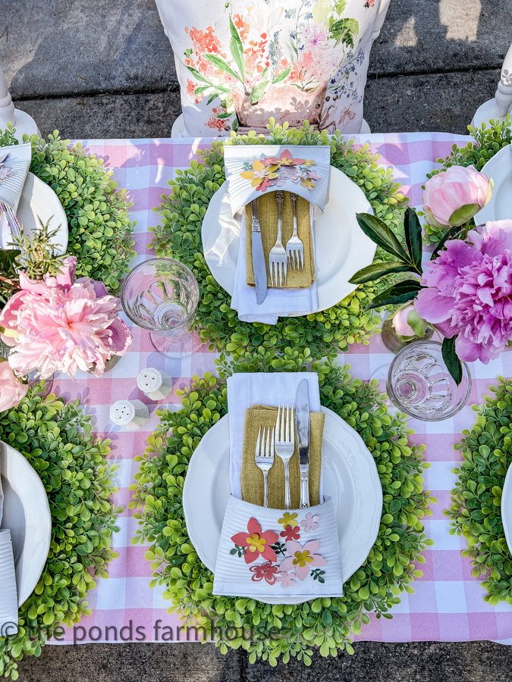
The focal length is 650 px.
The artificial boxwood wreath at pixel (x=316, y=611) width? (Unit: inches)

I'd estimate 16.0 inches.

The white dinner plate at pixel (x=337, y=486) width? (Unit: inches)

I'd estimate 10.6 inches.

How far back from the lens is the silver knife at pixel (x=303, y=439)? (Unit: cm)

Estimated at 86.7 centimetres.

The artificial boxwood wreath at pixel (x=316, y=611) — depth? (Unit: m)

Around 0.838 metres.

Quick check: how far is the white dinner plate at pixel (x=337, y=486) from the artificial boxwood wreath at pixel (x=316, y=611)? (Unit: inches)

6.4 inches or so.

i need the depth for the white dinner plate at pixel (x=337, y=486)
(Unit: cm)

I'd say 88.3 centimetres.

